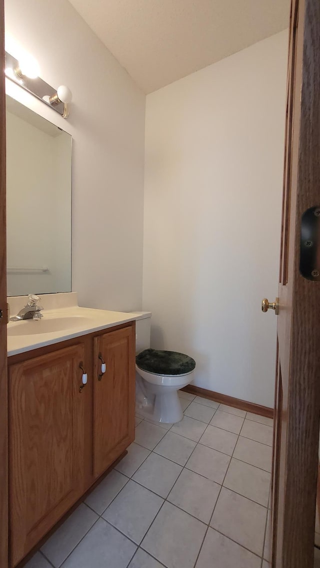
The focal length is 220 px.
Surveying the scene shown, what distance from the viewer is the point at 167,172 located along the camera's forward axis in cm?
194

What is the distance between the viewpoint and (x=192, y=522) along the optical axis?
3.04ft

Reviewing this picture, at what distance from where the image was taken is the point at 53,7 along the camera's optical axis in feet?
4.00

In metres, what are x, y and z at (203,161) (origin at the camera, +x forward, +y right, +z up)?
(1.77, 0.35, 0.98)

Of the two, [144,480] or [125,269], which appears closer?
[144,480]

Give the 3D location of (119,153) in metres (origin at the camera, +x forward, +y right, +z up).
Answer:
(1.76, -0.32, 1.04)

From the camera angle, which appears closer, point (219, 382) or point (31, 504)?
point (31, 504)

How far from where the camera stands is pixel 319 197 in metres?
0.25

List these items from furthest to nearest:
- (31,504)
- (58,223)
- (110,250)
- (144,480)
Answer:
(110,250), (58,223), (144,480), (31,504)

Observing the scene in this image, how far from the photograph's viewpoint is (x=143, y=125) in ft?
6.62

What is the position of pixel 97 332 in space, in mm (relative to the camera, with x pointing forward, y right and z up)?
(947, -270, -210)

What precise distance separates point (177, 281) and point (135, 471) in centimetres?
132

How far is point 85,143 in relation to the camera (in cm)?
147

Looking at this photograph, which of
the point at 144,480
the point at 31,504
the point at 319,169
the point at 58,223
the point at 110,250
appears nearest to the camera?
the point at 319,169

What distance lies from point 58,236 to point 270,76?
5.79 ft

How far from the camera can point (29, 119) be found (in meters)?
1.17

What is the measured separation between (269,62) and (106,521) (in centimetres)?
273

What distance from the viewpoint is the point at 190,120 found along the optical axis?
181cm

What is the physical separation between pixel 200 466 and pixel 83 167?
1.93 meters

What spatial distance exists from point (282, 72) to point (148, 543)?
2615 mm

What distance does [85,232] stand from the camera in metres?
1.50

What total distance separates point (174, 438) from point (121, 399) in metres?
0.58

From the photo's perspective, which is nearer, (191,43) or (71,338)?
(71,338)
